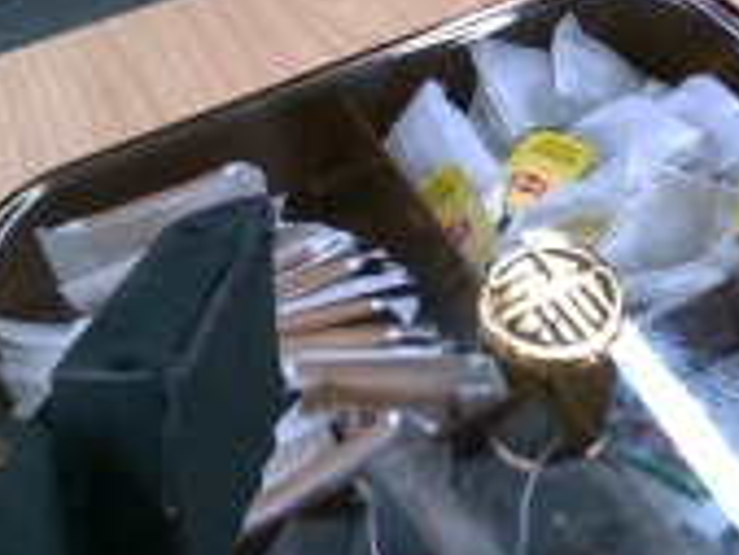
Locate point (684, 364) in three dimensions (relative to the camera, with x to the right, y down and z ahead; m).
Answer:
(0.089, 0.025, 0.263)

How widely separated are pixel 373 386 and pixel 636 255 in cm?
8.3

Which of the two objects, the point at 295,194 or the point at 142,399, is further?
the point at 295,194

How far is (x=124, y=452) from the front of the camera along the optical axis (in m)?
0.07

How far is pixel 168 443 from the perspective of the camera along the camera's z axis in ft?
0.23

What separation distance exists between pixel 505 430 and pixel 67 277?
0.445 feet

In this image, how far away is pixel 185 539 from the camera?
0.240 feet

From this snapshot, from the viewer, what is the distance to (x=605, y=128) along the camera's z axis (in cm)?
28.9

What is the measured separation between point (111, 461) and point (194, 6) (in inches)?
15.37

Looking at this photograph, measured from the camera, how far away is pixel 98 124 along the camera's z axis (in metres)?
0.39

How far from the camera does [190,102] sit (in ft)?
1.28

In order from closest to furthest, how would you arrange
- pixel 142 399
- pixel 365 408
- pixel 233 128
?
pixel 142 399 → pixel 365 408 → pixel 233 128

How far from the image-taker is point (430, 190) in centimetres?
29.1

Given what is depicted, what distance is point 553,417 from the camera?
0.753ft

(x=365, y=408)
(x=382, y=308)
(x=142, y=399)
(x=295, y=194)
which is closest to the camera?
(x=142, y=399)

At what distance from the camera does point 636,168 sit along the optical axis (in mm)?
267

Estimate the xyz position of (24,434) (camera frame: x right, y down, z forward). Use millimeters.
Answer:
(-24, 11, 69)

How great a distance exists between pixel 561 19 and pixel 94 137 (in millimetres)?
189

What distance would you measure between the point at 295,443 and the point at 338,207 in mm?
111

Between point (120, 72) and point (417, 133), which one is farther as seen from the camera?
point (120, 72)

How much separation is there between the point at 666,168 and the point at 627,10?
3.27 inches

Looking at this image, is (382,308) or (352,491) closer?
(352,491)

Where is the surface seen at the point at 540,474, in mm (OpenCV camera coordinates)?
(39, 44, 216)
